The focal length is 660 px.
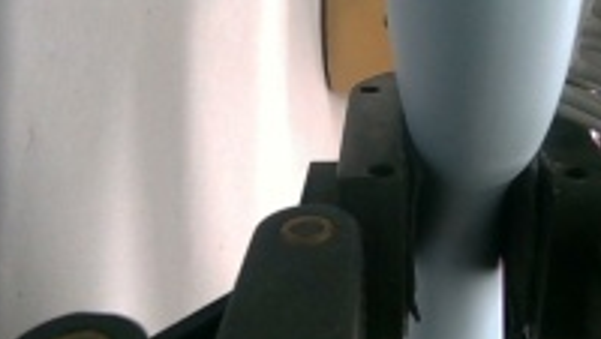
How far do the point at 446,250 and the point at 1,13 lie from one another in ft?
0.243

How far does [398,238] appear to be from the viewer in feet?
0.253

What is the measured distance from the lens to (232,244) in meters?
0.176

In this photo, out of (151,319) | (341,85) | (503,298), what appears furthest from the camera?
(341,85)

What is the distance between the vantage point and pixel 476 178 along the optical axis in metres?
0.081

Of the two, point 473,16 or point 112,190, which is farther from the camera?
point 112,190

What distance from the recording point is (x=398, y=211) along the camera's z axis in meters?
0.076

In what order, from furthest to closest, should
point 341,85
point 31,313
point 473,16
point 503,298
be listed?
1. point 341,85
2. point 31,313
3. point 503,298
4. point 473,16

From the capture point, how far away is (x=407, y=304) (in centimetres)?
8.2

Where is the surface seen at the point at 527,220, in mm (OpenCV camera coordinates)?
(28, 7, 80)

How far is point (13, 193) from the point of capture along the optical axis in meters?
0.107

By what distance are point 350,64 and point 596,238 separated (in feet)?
0.552

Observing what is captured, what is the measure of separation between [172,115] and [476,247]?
8.2 cm

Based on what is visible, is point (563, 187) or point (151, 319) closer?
point (563, 187)

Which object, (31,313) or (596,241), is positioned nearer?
(596,241)

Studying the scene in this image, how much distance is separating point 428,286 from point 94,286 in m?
0.064

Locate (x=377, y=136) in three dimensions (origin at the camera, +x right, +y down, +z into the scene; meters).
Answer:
(0.010, -0.004, 0.086)

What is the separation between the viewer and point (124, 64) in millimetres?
130

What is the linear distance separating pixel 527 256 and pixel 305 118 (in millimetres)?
149

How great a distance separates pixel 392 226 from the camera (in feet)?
0.252

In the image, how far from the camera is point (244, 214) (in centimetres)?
18.1

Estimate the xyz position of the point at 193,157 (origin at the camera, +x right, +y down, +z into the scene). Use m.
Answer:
(-0.024, -0.003, 0.156)

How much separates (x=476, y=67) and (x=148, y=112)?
0.085 metres
